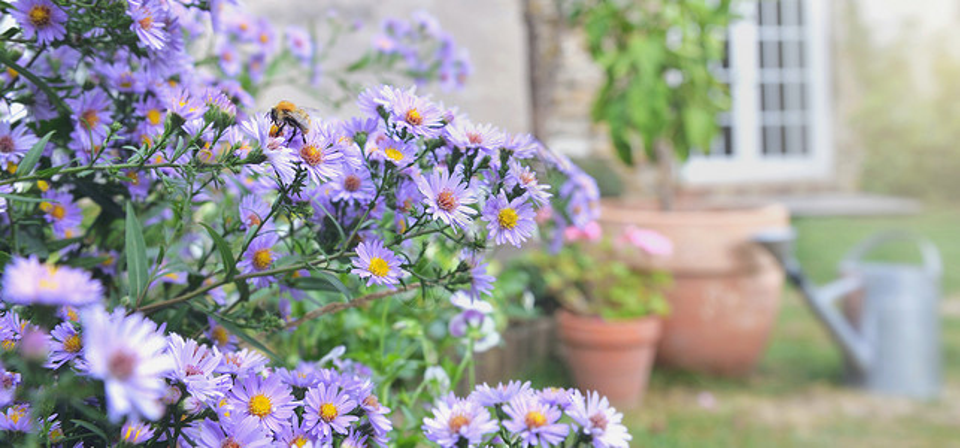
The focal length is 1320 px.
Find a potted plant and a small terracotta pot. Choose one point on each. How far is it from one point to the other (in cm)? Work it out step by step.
Potted plant: pixel (606, 309), depth ≈ 290.2 cm
Small terracotta pot: pixel (609, 354), depth ≈ 284.6 cm
Offset in the image plane ≈ 9.3 cm
Depth offset = 290.2 − 284.6 = 5.6 cm
Straight-line distance = √(offset in the image plane² + depth offset²) = √(9.3² + 5.6²) = 10.9 cm
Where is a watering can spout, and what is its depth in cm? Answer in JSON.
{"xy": [818, 294], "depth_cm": 302.6}
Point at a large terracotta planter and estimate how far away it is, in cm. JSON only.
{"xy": [714, 284], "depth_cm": 300.2}
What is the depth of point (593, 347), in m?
2.855
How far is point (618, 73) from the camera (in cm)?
318.6
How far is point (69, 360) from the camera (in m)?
1.460
